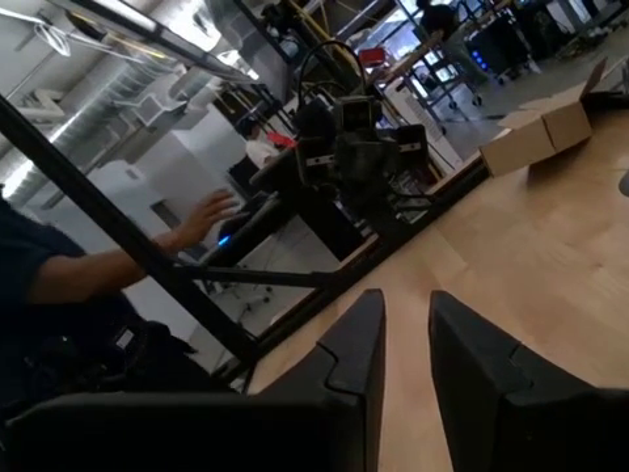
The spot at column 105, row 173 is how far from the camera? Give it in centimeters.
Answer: Roughly 470.6 cm from the viewpoint.
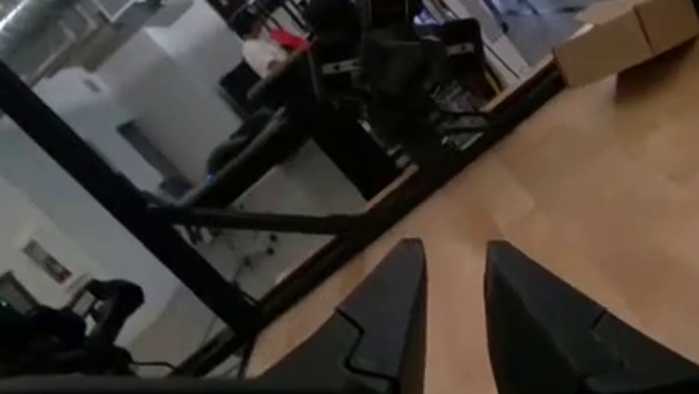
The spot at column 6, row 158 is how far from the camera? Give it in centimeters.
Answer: Roughly 482.8 cm from the viewpoint.
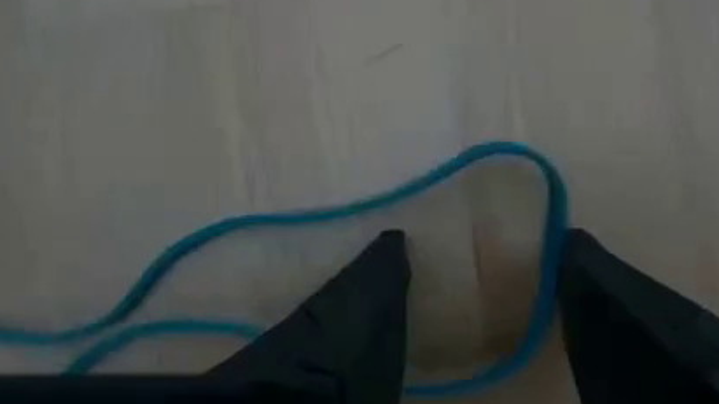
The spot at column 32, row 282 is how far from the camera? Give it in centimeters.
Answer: Roughly 11.0 cm from the viewpoint.
